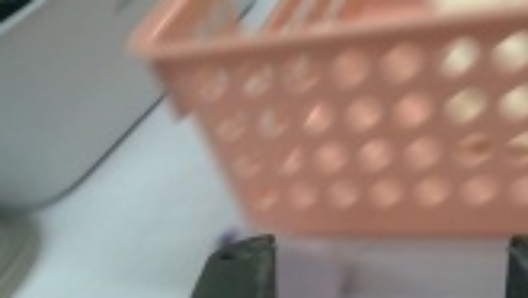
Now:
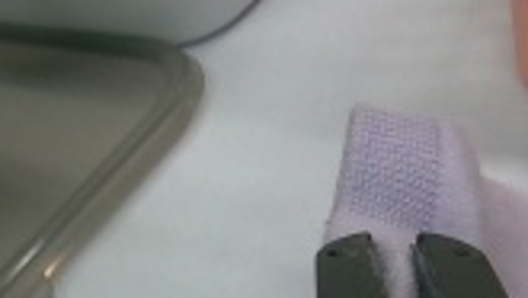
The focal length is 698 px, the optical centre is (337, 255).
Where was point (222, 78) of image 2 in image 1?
[56, 234]
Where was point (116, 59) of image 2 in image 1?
out of view
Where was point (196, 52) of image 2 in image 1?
[42, 212]
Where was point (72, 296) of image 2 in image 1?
out of view
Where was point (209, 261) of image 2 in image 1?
out of view
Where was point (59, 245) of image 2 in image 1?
out of view
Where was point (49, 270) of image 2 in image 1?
out of view
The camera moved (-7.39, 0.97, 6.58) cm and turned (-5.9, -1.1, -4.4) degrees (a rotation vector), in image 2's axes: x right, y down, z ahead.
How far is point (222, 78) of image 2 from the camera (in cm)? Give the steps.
Match in image 1: (56, 234)
Lens distortion: small
Without the rotation = (56, 234) rotated by (5.9, 1.1, 4.4) degrees = (74, 141)
Shift in x = 74 − 222 = -148 px
Pixels from centre = 74 − 337 = -263 px
Depth = (focal length × move right − pixels from centre × move ahead) / shift = (698 × (-7.39) − (-263) × 6.58) / (-148) = (-5158.22 − (-1730.54)) / (-148) = -3427.68 / (-148) = 23.2 cm
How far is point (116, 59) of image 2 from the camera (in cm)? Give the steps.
Match in image 1: out of view, so can't triangulate
Depth by eye ≈ 24.4 cm
